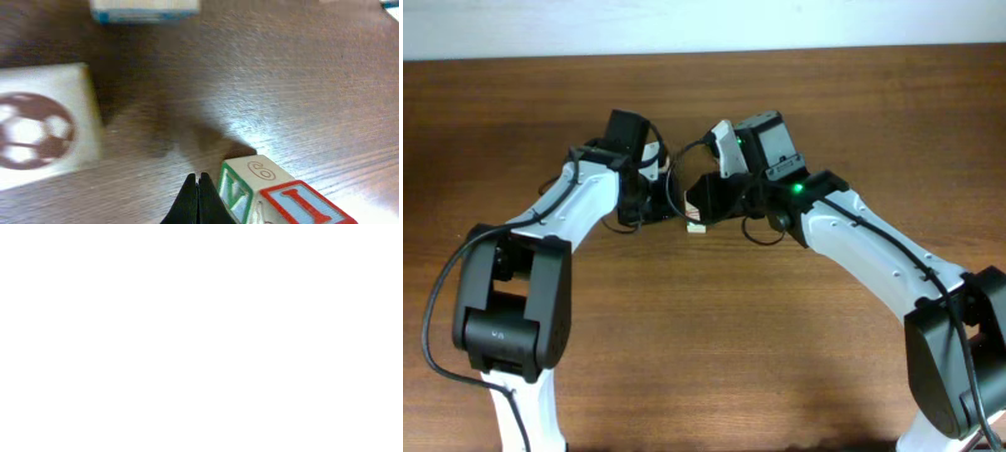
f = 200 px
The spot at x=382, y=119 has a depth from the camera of 7.8 inches.
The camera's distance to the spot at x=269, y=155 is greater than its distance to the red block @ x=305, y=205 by 2.1 inches.
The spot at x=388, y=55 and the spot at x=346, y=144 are 3.3 inches apart.
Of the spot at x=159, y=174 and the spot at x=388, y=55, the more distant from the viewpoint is the spot at x=388, y=55.
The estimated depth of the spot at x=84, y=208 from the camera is 3.7 inches.
